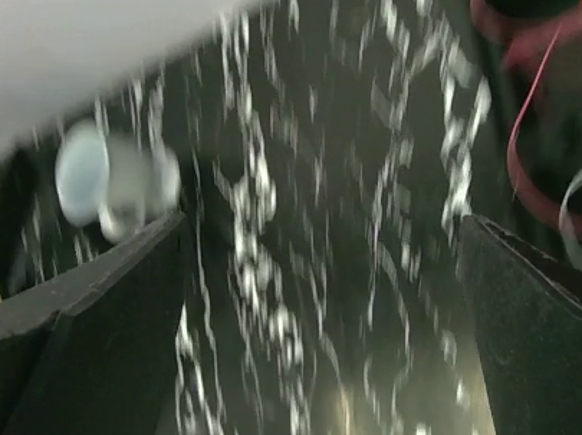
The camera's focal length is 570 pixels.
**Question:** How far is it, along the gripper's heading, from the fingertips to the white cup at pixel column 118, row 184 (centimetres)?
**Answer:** Something like 23.9 centimetres.

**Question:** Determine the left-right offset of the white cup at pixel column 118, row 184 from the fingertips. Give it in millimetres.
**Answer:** I'd say 197 millimetres left.

